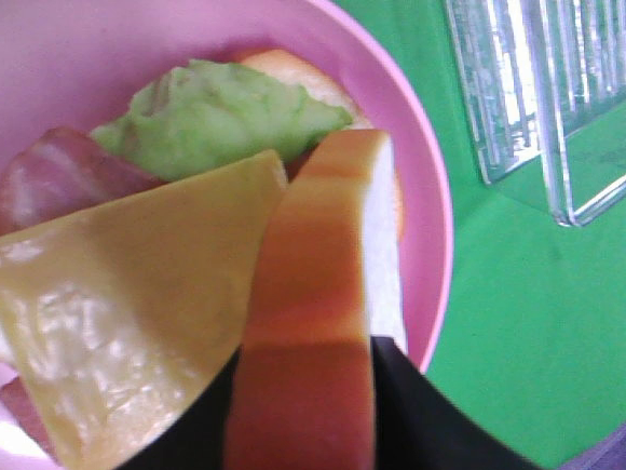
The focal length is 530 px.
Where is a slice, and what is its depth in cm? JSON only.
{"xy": [299, 421], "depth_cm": 7.2}
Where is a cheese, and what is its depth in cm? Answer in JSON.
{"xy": [119, 296], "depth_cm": 14.2}
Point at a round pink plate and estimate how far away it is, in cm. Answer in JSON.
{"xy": [54, 62], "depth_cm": 15.0}
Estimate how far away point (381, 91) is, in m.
0.183
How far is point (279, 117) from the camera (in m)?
0.163
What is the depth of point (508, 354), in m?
0.300
